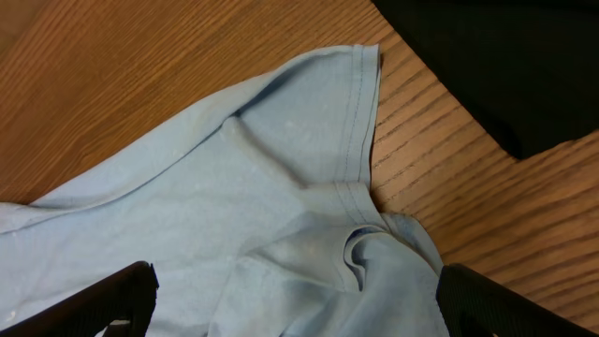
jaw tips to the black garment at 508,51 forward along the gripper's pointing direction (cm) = 10.3
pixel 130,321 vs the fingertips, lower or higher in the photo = lower
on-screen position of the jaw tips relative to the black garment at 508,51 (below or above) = below
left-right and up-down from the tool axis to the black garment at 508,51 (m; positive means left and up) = (-0.114, 0.060)
